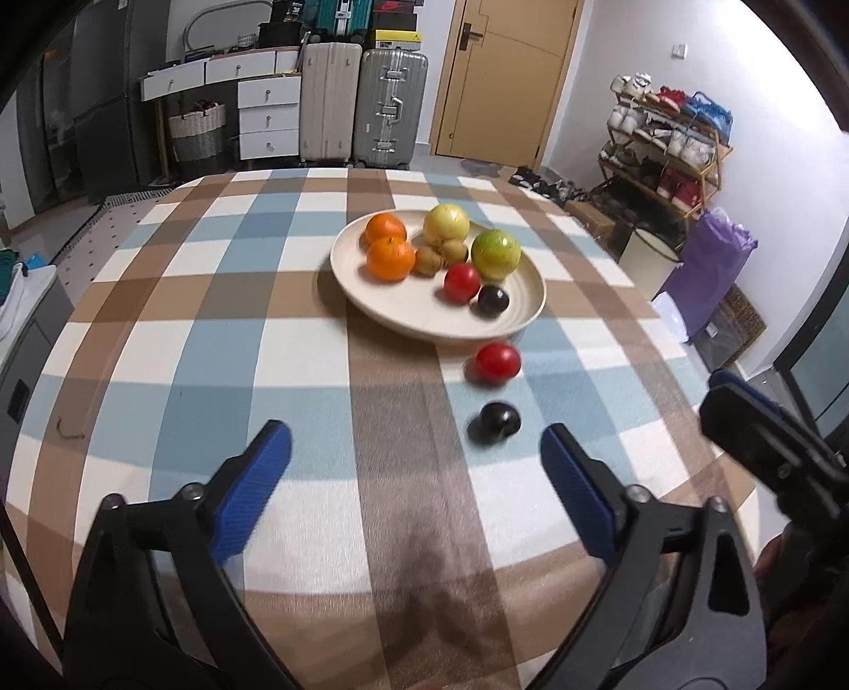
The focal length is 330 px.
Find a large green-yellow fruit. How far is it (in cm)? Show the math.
Pixel: (446, 221)
Edge pixels: (423, 230), (468, 217)
Size in pixels = √((468 - 423)² + (230 - 217)²) = 47 px
Actual size ≈ 5.4 cm
Distance = focal length × actual size / size in pixels = 330 × 5.4 / 47 = 37.9 cm
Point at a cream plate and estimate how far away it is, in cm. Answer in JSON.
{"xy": [411, 305], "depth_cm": 30.5}
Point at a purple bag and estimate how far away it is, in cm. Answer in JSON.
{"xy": [694, 281], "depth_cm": 109.1}
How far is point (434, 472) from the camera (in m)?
0.200
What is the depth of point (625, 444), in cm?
23.2
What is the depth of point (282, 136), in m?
1.609
